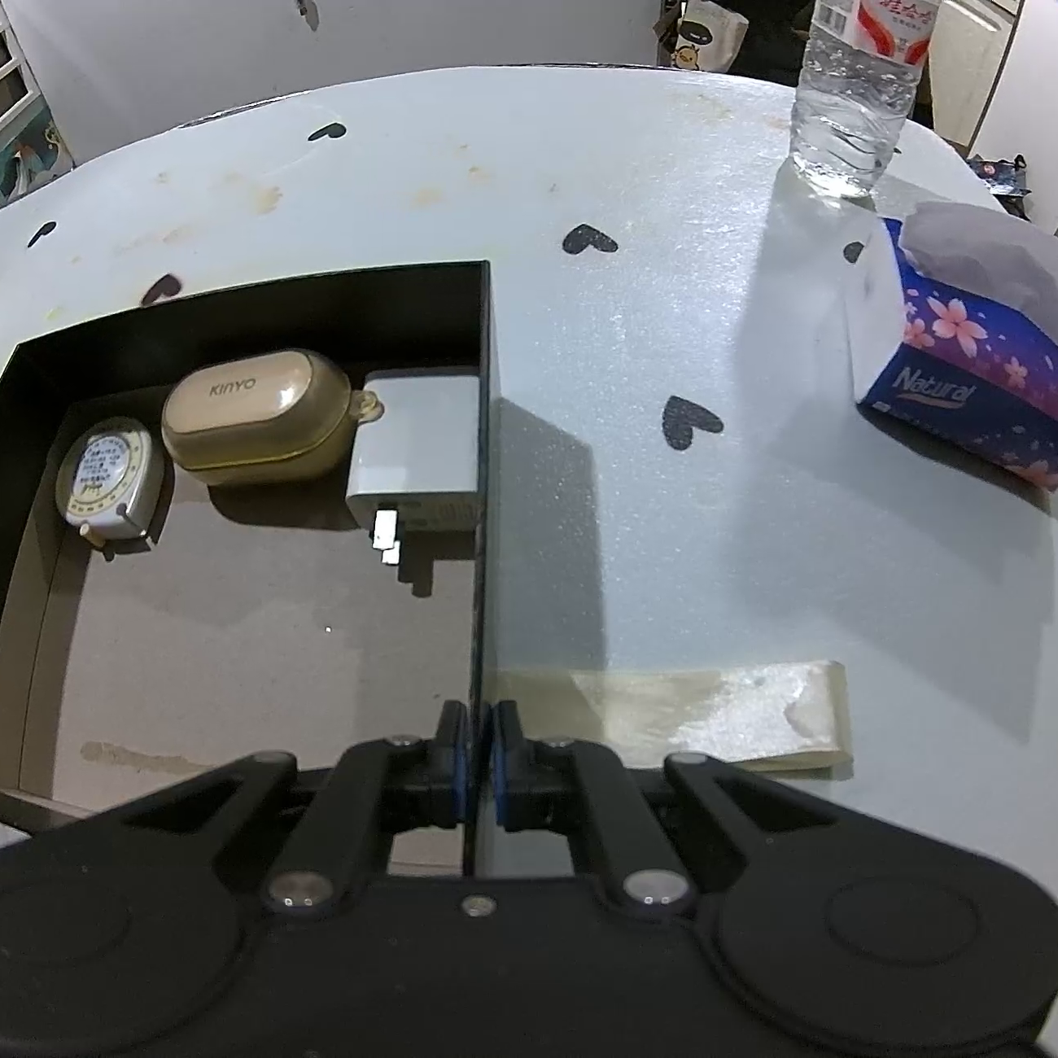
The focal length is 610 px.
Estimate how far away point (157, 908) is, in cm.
4.6
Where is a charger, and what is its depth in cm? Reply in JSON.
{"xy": [413, 472], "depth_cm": 18.3}
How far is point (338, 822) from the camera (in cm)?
6.7
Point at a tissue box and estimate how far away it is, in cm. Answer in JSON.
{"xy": [974, 373], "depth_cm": 16.2}
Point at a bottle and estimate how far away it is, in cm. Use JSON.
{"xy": [847, 119], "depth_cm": 22.7}
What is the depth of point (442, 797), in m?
0.088
